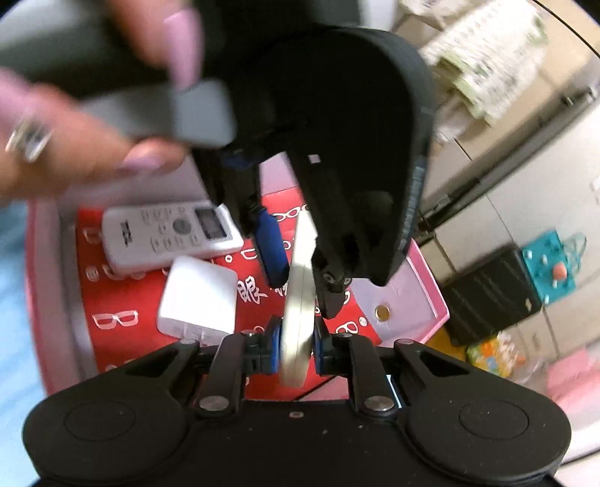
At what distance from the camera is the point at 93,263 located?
169mm

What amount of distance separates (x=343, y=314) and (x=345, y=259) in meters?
0.193

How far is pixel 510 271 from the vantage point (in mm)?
979

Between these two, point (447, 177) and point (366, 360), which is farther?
point (447, 177)

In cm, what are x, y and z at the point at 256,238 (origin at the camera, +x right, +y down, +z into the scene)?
(-2.6, -1.4, 17.9)

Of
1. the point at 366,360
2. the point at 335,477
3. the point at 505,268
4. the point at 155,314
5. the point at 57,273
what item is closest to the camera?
the point at 335,477

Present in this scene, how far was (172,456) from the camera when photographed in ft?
0.120

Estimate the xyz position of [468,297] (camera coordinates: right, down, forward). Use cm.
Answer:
(83.1, 17.9, 115.7)

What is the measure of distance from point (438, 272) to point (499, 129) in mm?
894

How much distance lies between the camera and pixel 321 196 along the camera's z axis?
0.099 metres

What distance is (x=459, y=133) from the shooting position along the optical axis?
3.887 ft

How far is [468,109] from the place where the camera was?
1022mm

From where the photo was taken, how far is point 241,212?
0.166 m

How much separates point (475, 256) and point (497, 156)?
592 millimetres

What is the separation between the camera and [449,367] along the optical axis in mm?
70

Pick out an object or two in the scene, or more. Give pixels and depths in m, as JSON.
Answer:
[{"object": "white adapter", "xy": [199, 294], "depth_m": 0.189}, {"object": "white remote", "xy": [165, 234], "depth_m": 0.213}]

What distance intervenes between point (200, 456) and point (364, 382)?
44mm

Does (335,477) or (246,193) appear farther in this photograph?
(246,193)
